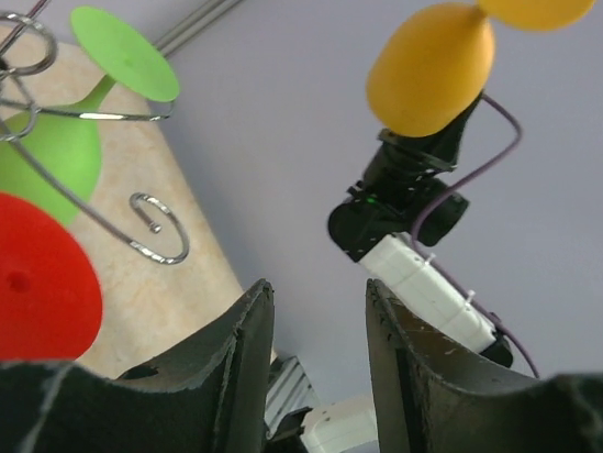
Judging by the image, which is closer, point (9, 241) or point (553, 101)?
point (9, 241)

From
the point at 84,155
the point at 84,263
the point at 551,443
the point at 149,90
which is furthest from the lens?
the point at 84,155

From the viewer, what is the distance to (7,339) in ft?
0.492

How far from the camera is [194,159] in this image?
3.144 ft

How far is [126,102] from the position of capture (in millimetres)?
846

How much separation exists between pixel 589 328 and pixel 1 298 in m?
0.888

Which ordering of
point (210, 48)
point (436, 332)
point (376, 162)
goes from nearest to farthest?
point (436, 332), point (376, 162), point (210, 48)

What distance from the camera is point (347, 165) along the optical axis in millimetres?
852

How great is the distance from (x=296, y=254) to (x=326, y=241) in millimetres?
76

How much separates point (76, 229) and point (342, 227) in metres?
0.387

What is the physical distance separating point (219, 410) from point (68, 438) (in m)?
0.037

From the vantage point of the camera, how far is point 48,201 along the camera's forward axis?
0.307 meters

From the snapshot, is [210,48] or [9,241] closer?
[9,241]

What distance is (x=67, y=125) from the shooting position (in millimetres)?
295

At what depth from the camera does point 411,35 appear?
28.1 centimetres

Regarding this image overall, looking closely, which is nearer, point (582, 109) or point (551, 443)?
point (551, 443)

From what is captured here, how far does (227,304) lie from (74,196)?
2.139 feet

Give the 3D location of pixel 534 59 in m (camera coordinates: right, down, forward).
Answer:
(0.394, -0.281, 0.709)

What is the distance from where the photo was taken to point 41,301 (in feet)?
0.555

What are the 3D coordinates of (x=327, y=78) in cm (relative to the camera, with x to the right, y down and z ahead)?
(5.2, -28.6, 83.4)

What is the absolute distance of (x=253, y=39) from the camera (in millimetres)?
870

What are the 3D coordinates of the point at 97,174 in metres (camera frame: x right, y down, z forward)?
(-0.153, -0.039, 0.326)

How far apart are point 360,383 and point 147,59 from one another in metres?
0.818
